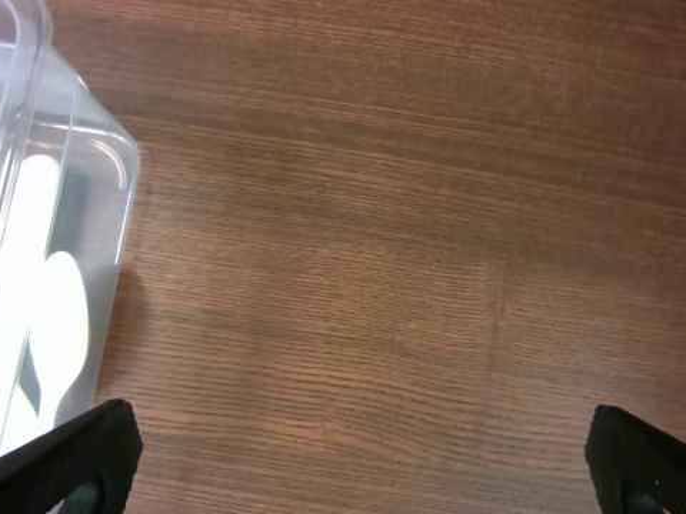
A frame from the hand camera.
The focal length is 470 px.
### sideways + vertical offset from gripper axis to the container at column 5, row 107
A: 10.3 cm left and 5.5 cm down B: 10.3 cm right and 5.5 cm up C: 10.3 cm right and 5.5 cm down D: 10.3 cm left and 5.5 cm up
D: 10.3 cm left and 5.5 cm up

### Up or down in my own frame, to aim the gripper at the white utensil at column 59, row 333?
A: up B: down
B: down

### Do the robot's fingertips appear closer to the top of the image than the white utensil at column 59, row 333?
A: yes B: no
B: no

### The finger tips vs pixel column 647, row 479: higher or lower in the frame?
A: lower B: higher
B: higher

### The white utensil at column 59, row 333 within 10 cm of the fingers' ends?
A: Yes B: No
B: No

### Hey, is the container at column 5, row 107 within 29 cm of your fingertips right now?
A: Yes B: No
A: Yes

